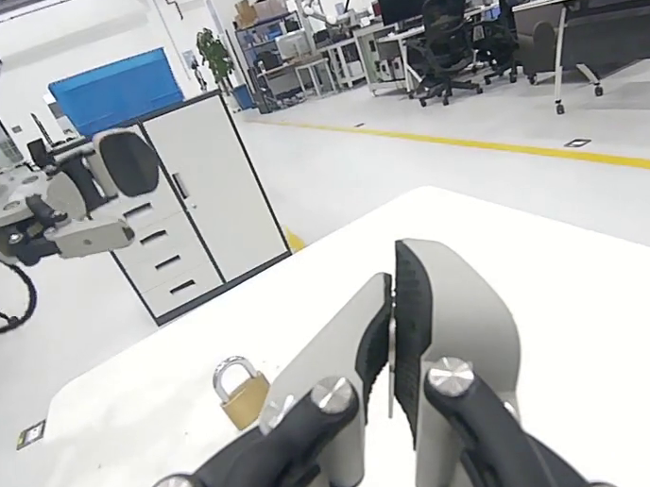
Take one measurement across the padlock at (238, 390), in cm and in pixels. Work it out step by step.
True span ≈ 4.5 cm
Edges: (221, 405), (261, 373)
Apparent span = √((261 − 221)² + (405 − 373)²) = 51 px
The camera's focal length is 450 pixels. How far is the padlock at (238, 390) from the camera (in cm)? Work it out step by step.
Depth = focal length × true span ÷ apparent span = 450 × 4.5 ÷ 51 = 39.7 cm
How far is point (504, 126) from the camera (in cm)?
312.8
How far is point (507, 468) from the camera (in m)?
0.072
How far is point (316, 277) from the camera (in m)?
0.587
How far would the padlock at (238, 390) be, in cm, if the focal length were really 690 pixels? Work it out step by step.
Depth = focal length × true span ÷ apparent span = 690 × 4.5 ÷ 51 = 60.9 cm
